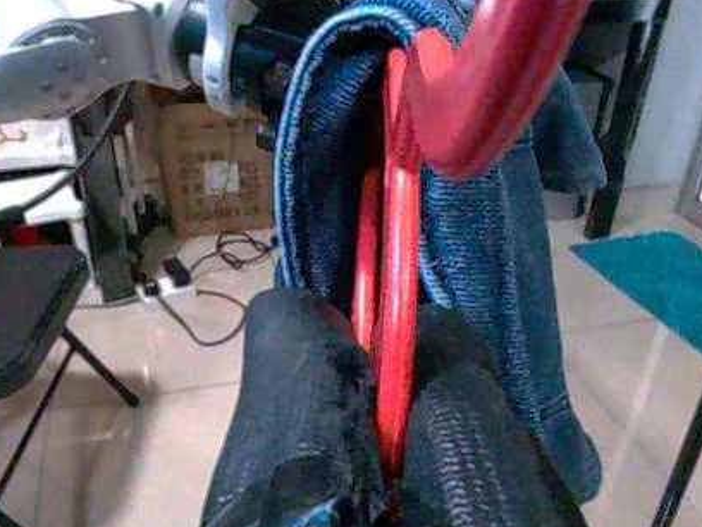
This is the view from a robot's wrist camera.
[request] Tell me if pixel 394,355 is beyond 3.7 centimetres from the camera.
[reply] Yes.
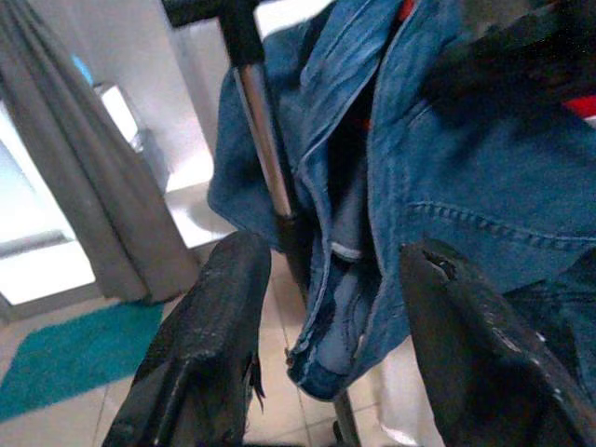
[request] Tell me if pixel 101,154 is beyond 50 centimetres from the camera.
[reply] Yes.
